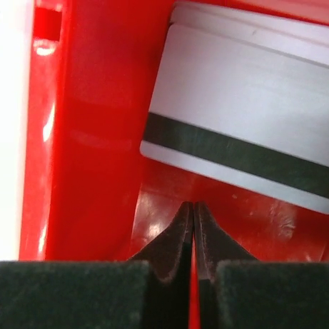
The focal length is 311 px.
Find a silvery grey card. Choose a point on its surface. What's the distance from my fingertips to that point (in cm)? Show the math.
Where the fingertips would meet: pixel (193, 208), depth ≈ 15.0 cm
Silvery grey card: pixel (267, 121), depth ≈ 12.7 cm
Ahead = object depth - fingertip depth = 12.7 - 15.0 = -2.3 cm
Right of the fingertips ≈ 3.1 cm
Down from the fingertips ≈ -3.8 cm
Total distance = √(ahead² + right² + down²) = √((-2.3)² + 3.1² + (-3.8)²) = 5.4 cm
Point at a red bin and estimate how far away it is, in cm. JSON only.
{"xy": [88, 143], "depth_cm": 9.5}
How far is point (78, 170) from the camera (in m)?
0.093
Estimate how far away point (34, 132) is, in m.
0.079
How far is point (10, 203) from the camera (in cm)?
8.6
